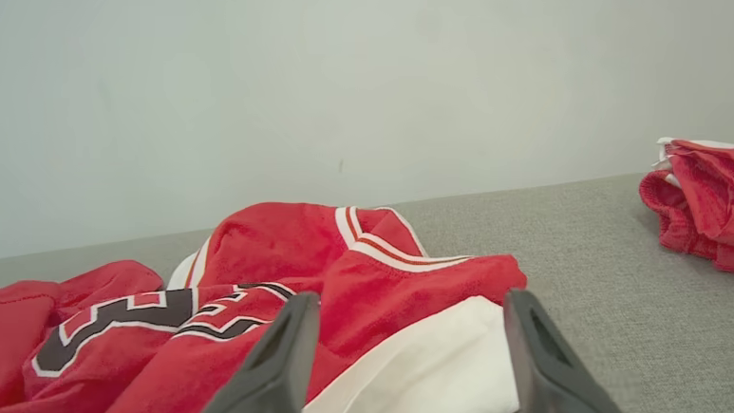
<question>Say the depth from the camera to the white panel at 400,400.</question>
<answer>19.3 centimetres</answer>
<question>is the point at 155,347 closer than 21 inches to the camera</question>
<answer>Yes</answer>
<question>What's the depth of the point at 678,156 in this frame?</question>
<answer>30.9 centimetres</answer>
